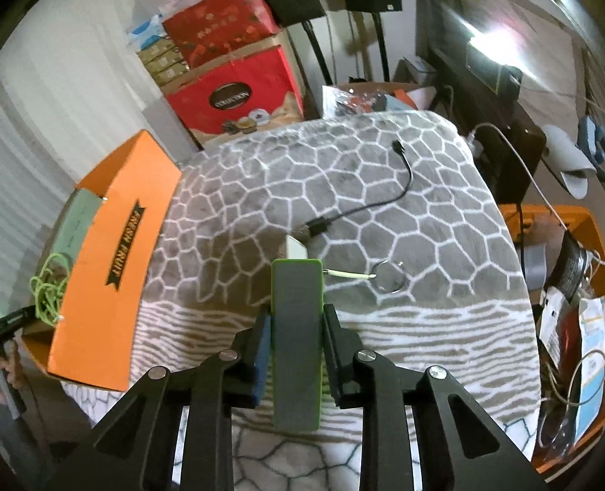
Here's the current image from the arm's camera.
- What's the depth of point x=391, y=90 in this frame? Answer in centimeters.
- That's 55.2 centimeters.
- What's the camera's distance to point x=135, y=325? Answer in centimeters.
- The depth is 19.0 centimeters.
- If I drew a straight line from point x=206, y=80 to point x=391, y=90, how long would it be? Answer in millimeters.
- 510 millimeters
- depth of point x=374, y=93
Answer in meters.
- I'd estimate 0.559 meters.
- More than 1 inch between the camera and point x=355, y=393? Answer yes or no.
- Yes
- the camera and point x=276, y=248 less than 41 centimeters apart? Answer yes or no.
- Yes
